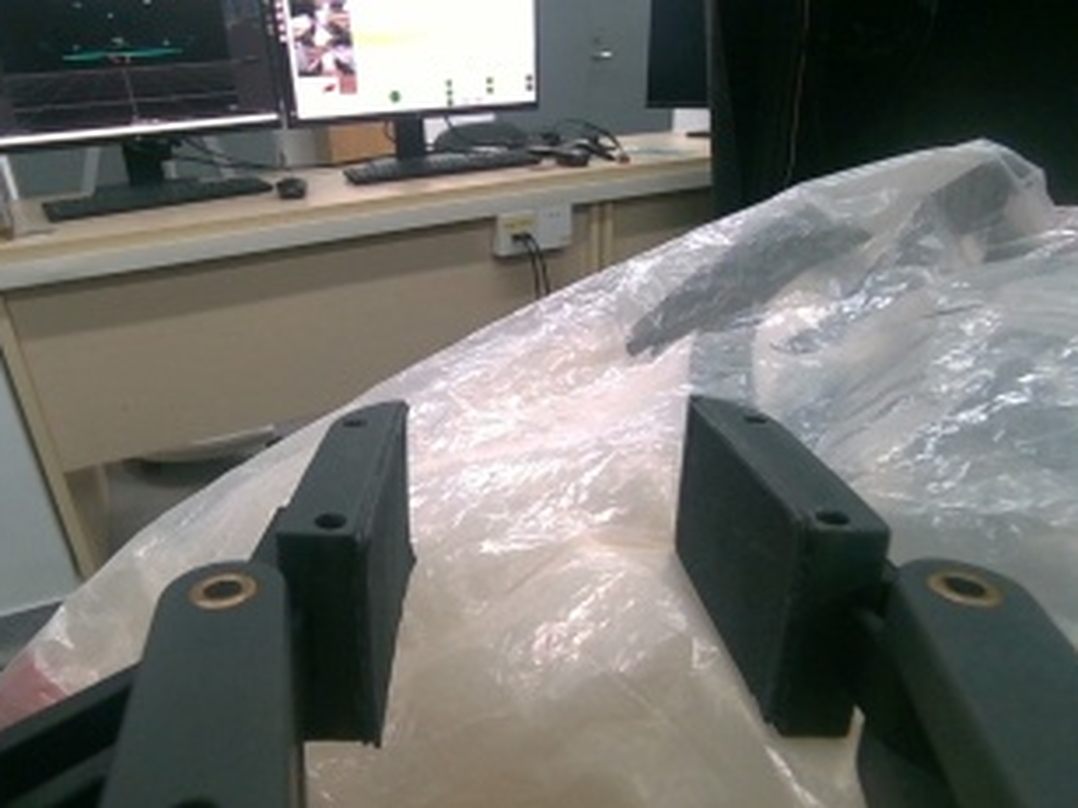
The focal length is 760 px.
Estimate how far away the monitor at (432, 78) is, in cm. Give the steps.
Actual size: about 58.6 cm
Opposite edges: (285, 78), (537, 78)
Size in pixels = 537 - 285 = 252 px
Depth = focal length * actual size / size in pixels = 760 * 58.6 / 252 = 176.7 cm
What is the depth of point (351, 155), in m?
1.927
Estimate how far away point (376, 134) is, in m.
1.928
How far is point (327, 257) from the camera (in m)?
1.413
